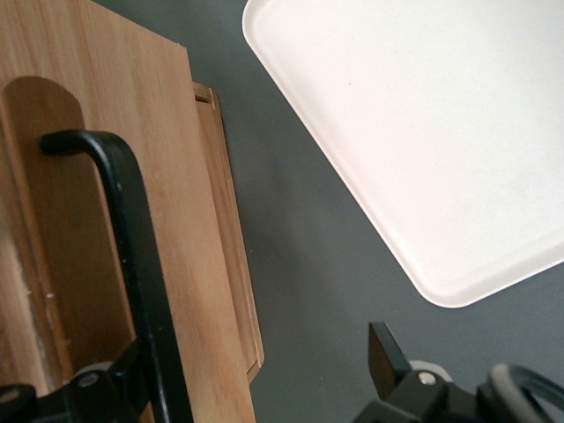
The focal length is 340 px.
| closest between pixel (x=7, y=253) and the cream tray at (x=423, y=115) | Pixel (x=7, y=253). |
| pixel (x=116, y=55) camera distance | 17.0 cm. |
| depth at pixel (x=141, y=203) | 11.9 cm. |
